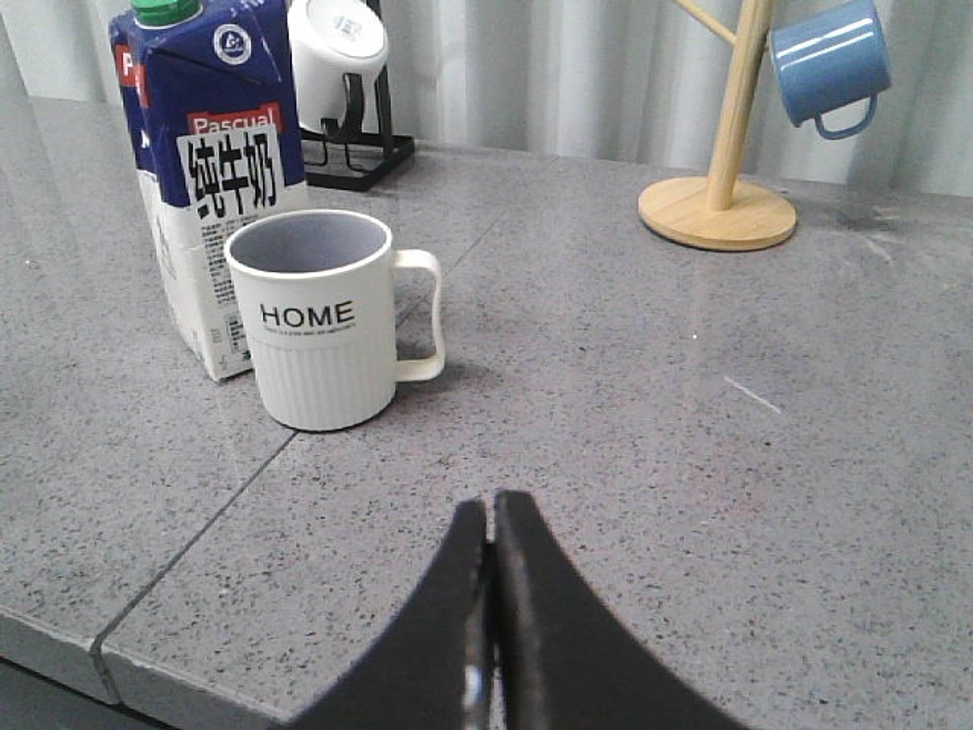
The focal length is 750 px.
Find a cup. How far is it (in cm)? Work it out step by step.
Pixel: (350, 365)
Opposite edges: (319, 210), (371, 416)
Apparent size = √((371 − 319)² + (416 − 210)²) = 212 px
True size ≈ 11.6 cm
Distance = focal length × true size / apparent size = 750 × 11.6 / 212 = 41.0 cm
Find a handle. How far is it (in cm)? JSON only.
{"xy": [411, 371], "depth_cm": 42.1}
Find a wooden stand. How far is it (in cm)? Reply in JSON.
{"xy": [718, 212], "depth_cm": 61.9}
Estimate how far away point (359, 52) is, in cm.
60.8
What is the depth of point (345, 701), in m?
0.065
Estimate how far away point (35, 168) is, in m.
0.742
